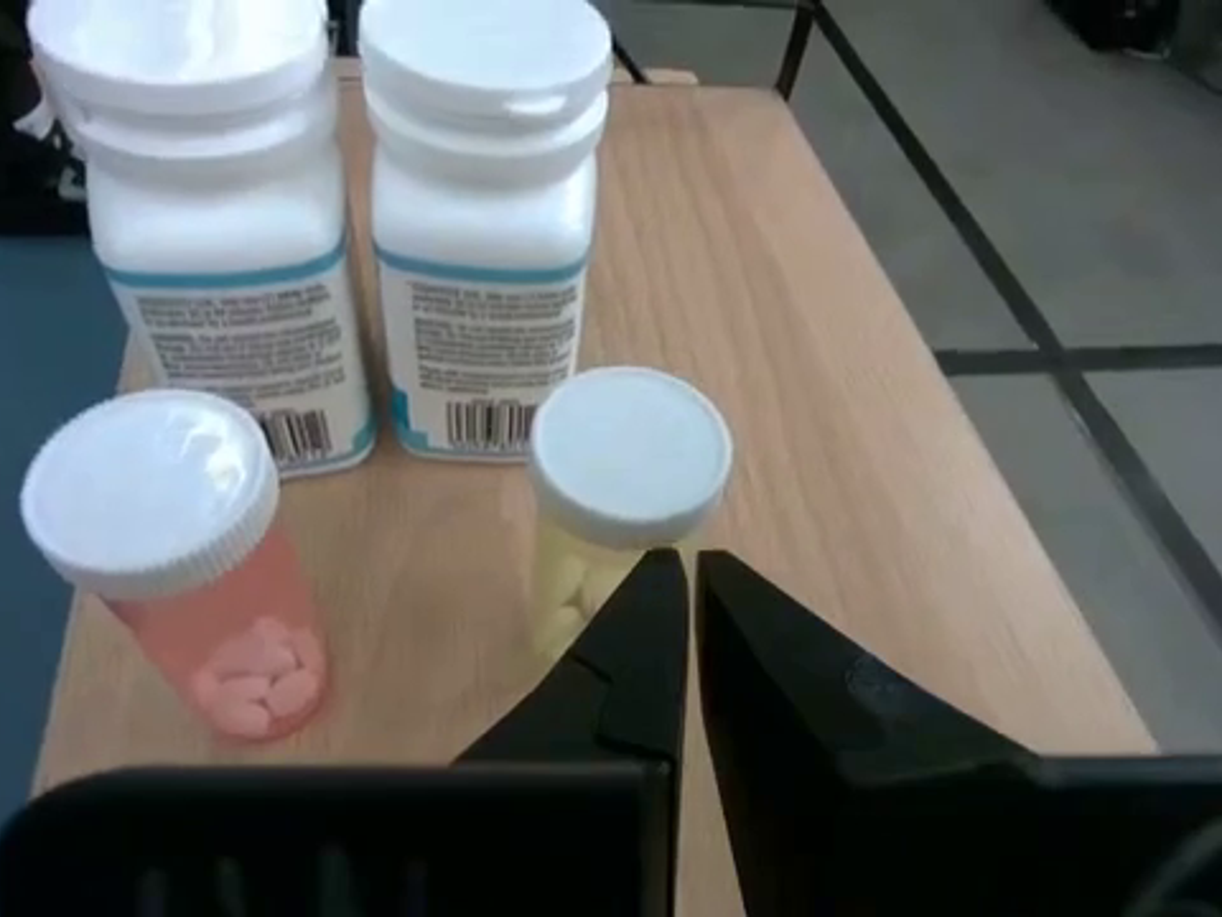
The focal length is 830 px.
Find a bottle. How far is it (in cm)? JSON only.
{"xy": [487, 72], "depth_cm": 12.0}
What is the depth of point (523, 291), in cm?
13.9
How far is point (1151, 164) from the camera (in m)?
2.30
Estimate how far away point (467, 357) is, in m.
0.15
